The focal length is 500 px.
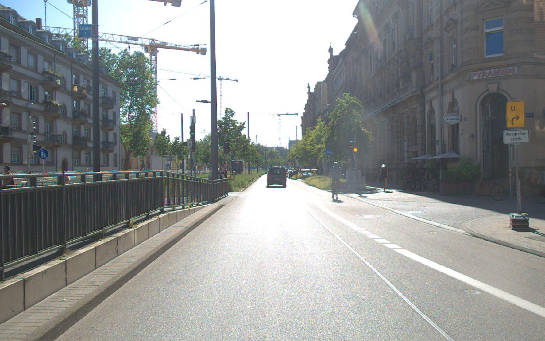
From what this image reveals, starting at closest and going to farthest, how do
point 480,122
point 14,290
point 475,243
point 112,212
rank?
1. point 14,290
2. point 112,212
3. point 475,243
4. point 480,122

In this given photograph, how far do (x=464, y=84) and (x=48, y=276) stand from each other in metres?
25.0

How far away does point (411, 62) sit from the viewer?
122 feet

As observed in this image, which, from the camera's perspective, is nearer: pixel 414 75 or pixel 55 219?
pixel 55 219

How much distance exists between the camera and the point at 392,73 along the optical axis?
143 ft

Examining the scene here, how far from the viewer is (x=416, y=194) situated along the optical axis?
25.8 meters

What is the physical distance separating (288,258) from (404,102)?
31238 millimetres

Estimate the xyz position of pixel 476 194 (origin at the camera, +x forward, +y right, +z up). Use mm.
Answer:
(24247, 10085, -1149)

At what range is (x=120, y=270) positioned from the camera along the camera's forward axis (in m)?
6.81

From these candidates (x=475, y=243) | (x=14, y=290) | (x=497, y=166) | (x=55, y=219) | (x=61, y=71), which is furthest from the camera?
(x=61, y=71)

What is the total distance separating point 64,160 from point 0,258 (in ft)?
198

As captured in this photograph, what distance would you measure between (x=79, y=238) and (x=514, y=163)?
22.9 meters

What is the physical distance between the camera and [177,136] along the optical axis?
71.1 m

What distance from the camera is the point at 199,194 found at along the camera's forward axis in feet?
58.1

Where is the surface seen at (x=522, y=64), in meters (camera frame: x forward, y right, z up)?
(24.10, 12.29, 4.95)

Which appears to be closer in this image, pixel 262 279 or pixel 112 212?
pixel 262 279

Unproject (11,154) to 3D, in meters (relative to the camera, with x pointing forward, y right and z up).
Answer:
(48.59, -25.23, 1.45)

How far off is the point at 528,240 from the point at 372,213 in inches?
265

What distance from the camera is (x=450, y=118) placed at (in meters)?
27.0

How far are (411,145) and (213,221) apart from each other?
86.8 ft

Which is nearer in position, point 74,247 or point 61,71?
point 74,247

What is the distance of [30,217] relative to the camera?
530 cm

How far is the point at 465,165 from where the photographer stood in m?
25.1
